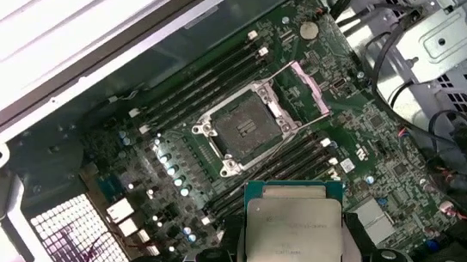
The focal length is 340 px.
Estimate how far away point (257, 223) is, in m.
0.152
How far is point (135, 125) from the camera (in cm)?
36.6
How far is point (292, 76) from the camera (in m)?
0.371
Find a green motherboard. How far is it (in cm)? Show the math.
Position in the image: (276, 104)
Opposite edges: (154, 242), (378, 108)
Size in pixels = √((378 - 154)² + (242 - 108)²) = 261 px
Physical size ≈ 27.9 cm
Distance = focal length · physical size / size in pixels = 340 · 27.9 / 261 = 36.3 cm
